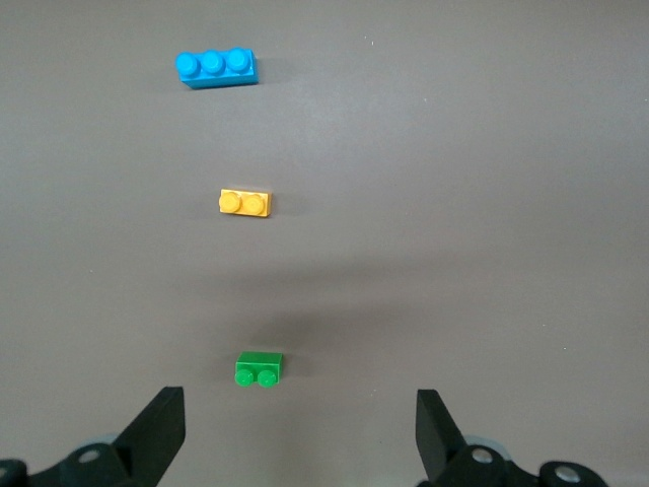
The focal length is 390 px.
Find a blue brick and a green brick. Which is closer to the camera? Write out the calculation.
Blue brick: pixel (215, 67), depth ≈ 48.4 cm
Green brick: pixel (259, 369), depth ≈ 55.8 cm
Depths: 48.4 < 55.8
Closer to the camera: blue brick
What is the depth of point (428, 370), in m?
0.610
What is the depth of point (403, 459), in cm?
63.9
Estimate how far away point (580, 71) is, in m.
0.529
